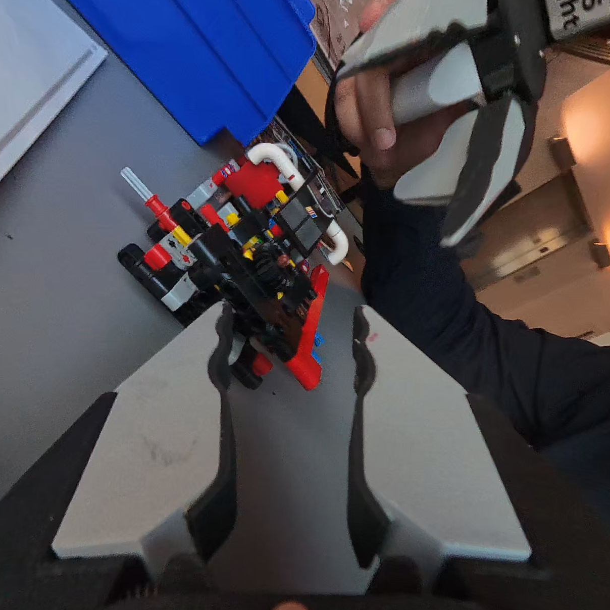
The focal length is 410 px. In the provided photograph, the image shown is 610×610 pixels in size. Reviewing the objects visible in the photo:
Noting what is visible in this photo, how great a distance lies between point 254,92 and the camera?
10.73 inches

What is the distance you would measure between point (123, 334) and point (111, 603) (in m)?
0.117

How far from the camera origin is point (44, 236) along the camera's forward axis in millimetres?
151

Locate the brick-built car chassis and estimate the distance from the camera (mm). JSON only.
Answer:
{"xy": [229, 249], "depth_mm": 157}

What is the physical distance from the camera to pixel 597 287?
16.717ft

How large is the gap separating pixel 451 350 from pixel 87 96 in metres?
0.366

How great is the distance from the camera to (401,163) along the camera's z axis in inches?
11.97

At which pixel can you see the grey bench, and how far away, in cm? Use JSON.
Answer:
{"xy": [19, 307], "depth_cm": 12.8}

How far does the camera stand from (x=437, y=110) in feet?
0.803

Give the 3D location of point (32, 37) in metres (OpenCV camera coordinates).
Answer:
(-0.128, -0.124, 0.203)

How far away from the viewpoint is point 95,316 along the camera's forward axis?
15.0 centimetres

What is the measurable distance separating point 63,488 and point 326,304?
288 millimetres

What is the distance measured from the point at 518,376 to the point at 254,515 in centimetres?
34.2

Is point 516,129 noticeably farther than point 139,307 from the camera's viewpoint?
Yes

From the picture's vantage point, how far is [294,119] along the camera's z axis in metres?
0.566

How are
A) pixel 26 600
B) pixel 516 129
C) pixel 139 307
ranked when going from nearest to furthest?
pixel 26 600
pixel 139 307
pixel 516 129

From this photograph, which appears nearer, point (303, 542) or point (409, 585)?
point (409, 585)

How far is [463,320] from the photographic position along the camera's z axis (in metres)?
0.414

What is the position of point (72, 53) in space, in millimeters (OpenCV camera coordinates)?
(-121, -129, 225)
